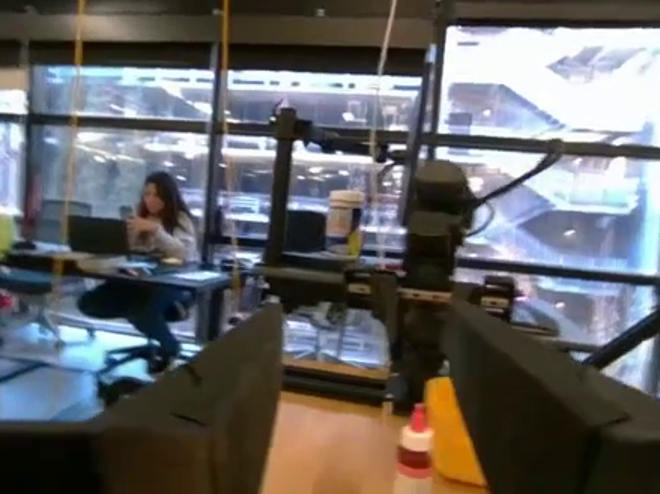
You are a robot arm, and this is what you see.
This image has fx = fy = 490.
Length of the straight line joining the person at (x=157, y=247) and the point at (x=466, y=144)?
around 1.97 metres
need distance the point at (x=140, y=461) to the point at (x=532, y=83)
around 3.36 metres
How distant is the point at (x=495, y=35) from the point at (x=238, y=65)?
around 1.60 metres
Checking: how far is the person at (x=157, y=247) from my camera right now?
around 2.62 metres
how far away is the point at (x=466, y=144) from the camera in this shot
around 3.08 metres
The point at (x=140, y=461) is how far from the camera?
around 0.04 metres
